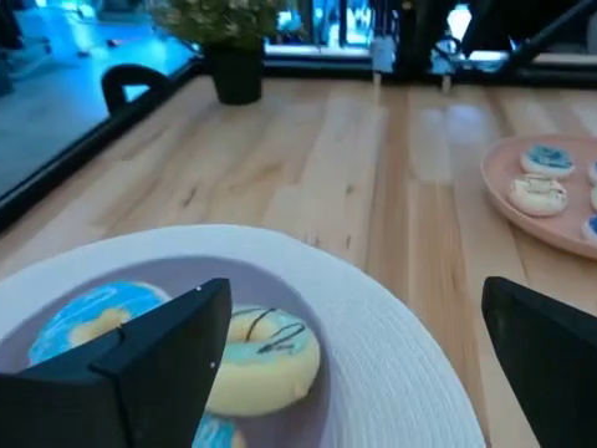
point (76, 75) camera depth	3392 mm.
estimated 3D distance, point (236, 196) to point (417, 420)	259 mm.
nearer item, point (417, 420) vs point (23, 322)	Point (417, 420).
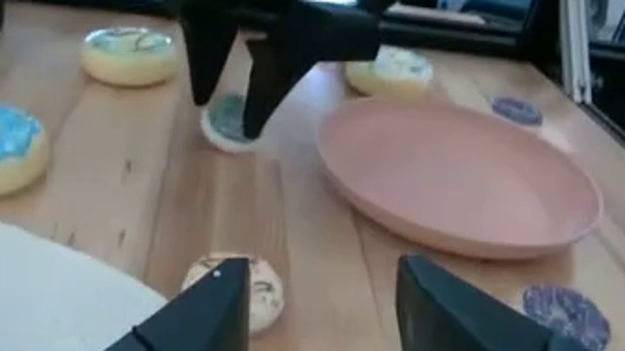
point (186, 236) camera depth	333 mm.
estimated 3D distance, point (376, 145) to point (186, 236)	175 mm.
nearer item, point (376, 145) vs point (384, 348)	Point (384, 348).
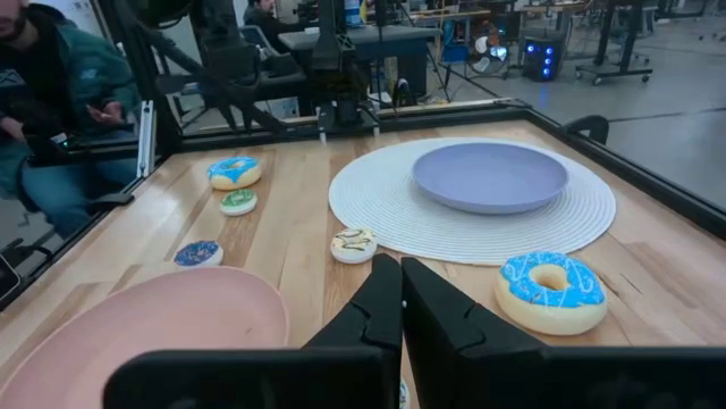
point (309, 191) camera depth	545 mm.
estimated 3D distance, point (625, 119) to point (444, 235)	3478 mm.
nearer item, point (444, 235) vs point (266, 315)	Point (266, 315).
